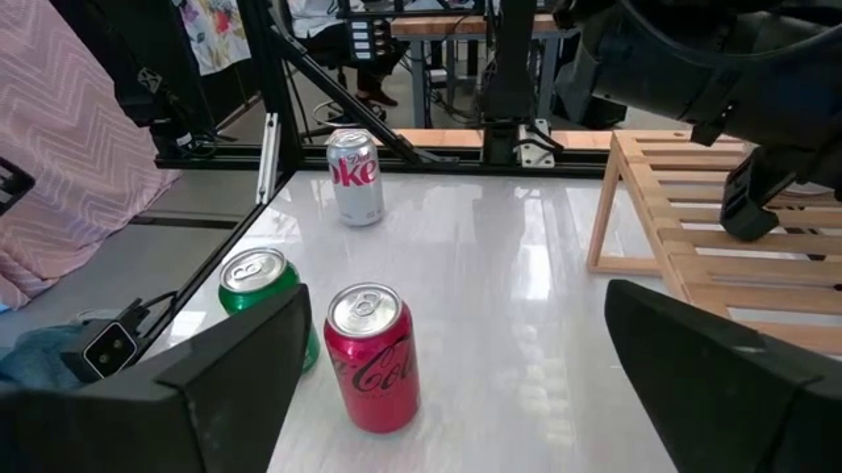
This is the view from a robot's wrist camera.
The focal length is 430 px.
By how much should the gripper move forward to bring its tips level with the green can?
217 millimetres
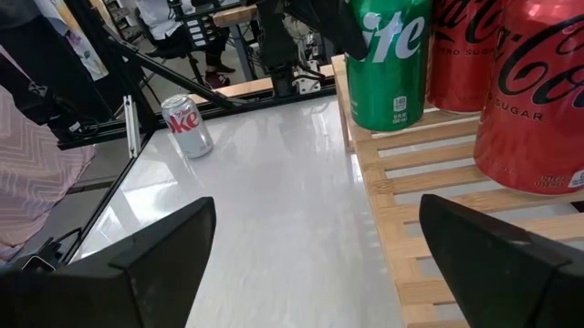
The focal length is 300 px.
By how much should the gripper move forward to bring its tips level with the green can near 386,76?
140 millimetres
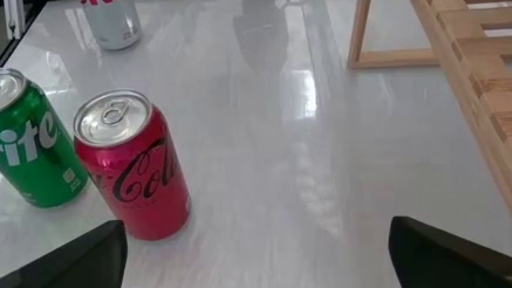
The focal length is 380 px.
By how much should the gripper move forward to bring its tips level with the green can near 9,123?
180 millimetres
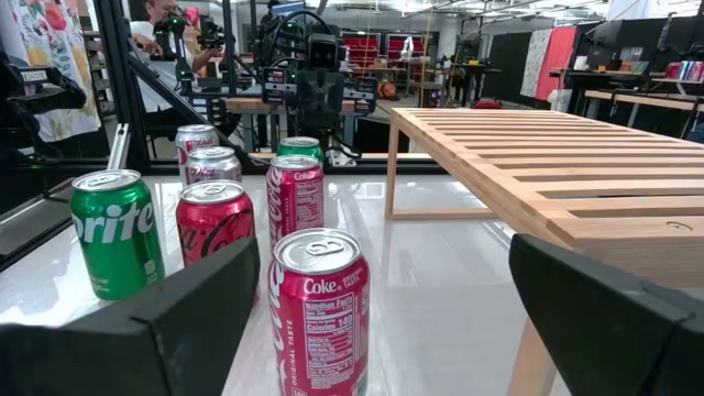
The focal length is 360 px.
By how much should the gripper move forward to bring its tips level with the green can near 113,216?
197 millimetres
